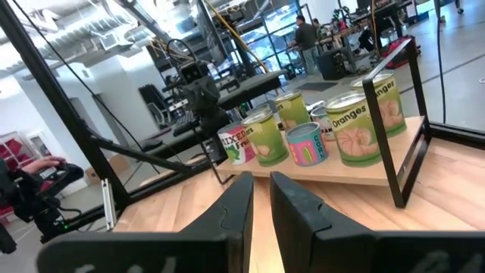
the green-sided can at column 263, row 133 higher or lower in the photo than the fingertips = higher
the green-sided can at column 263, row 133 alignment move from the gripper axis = right 3.3 cm / down 10.3 cm
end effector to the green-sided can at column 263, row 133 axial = 35.6 cm
